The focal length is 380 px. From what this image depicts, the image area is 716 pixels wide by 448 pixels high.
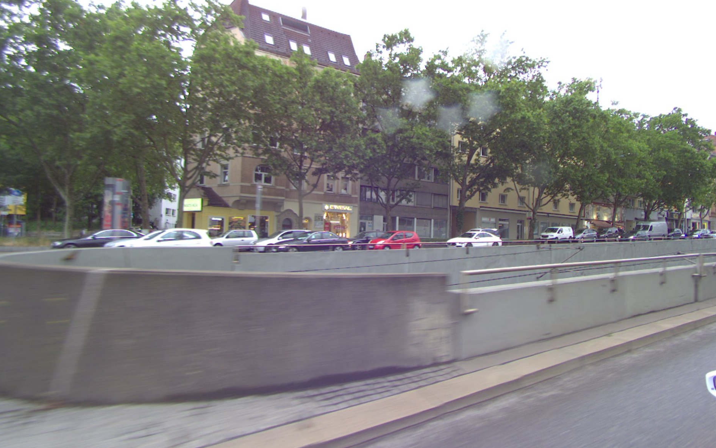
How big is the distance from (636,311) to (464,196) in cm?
3458

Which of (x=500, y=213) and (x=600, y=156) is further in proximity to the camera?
(x=500, y=213)

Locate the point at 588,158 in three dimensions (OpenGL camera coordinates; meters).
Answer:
(26.61, 7.25, -43.24)

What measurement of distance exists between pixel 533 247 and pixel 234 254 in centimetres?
1214

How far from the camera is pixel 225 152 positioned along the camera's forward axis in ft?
98.6

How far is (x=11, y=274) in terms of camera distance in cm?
330

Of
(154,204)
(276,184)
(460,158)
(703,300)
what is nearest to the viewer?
(703,300)

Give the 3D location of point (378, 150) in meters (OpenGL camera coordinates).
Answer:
(1.50, 5.28, -28.18)

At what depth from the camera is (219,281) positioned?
1082 cm

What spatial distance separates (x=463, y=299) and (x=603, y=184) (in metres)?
38.7

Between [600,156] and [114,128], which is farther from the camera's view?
[600,156]

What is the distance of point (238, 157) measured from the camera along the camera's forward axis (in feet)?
110

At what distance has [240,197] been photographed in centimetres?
3358

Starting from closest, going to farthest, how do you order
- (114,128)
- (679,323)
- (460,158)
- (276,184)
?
1. (679,323)
2. (114,128)
3. (276,184)
4. (460,158)

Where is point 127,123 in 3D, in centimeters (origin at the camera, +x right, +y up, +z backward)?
(-1243, 523, -2035)

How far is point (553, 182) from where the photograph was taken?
145ft

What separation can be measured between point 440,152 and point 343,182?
13.1m

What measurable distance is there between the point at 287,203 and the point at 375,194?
8.64 m

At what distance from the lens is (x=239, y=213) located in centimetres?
3432

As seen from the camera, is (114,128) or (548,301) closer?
(548,301)

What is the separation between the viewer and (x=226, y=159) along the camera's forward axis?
34427 millimetres

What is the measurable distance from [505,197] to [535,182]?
6.56m

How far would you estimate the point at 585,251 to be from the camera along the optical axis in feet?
73.7
